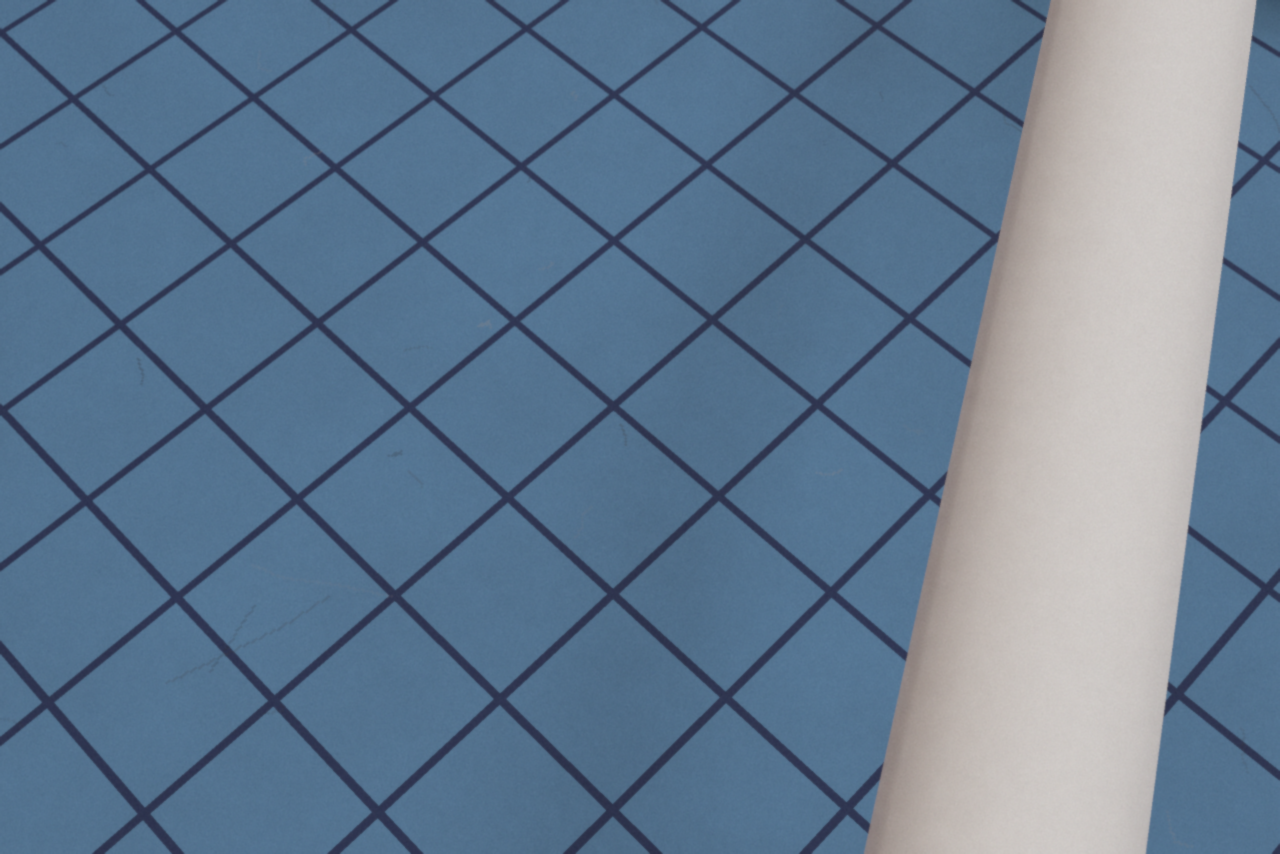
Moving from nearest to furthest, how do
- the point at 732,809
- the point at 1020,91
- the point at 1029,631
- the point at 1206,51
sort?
the point at 1029,631 < the point at 1206,51 < the point at 732,809 < the point at 1020,91

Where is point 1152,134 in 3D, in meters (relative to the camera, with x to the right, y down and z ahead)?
(0.040, -0.023, 0.120)

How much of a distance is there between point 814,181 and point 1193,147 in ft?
0.897

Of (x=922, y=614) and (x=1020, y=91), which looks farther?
(x=1020, y=91)

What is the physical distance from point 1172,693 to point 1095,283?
0.234 meters

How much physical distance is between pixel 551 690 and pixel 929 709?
0.754 feet

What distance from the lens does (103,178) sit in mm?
393

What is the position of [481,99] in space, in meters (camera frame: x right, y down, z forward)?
(-0.042, -0.086, 0.405)

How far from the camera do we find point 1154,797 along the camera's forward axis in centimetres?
31.3

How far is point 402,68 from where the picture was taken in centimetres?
41.0

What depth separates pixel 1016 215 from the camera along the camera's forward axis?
0.123 meters

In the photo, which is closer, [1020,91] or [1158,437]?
[1158,437]

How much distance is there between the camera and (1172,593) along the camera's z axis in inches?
4.15

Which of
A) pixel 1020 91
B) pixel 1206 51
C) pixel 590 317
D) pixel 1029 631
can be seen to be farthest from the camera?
pixel 1020 91

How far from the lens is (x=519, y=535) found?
0.342 m

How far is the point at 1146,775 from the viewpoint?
0.325ft

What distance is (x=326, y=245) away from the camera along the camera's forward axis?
0.382m

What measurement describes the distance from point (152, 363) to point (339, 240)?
2.13 inches

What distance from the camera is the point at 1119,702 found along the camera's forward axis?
0.323 ft

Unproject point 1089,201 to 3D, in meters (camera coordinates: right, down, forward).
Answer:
(0.034, -0.017, 0.118)

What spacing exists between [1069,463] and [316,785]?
240 mm

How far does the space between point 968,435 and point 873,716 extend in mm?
218
